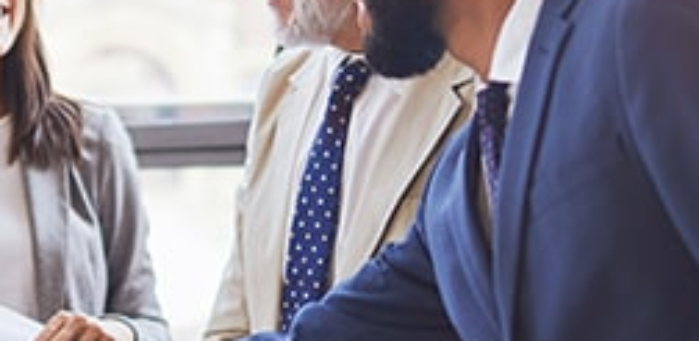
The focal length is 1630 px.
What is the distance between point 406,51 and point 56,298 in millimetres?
860

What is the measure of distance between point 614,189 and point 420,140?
0.62 metres

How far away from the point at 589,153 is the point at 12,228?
1177mm

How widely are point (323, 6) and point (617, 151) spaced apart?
80cm

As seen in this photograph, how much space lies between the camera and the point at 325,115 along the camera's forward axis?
2.08 metres

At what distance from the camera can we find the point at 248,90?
3269mm

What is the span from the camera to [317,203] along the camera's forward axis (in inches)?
80.4

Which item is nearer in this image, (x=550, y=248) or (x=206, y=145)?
(x=550, y=248)

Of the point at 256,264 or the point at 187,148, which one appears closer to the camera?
the point at 256,264

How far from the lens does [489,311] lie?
1.53 m

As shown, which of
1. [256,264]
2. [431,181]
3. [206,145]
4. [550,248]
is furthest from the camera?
[206,145]

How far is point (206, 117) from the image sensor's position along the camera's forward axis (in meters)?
3.26

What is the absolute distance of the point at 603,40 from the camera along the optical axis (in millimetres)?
1359

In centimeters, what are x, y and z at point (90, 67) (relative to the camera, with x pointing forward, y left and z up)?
(334, 54, 21)

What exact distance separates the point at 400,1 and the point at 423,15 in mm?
26

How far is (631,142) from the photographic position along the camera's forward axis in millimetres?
1331

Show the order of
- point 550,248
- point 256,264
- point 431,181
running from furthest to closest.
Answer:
point 256,264 → point 431,181 → point 550,248

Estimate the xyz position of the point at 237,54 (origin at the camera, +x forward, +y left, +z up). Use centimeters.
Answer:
(327, 23, 23)

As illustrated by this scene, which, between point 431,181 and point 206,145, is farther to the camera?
point 206,145

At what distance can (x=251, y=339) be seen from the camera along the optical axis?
1944 millimetres

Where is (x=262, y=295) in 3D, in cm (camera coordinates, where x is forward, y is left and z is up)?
(210, 11, -16)

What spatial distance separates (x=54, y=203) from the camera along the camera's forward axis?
7.63 feet

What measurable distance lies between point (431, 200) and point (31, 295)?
2.69ft
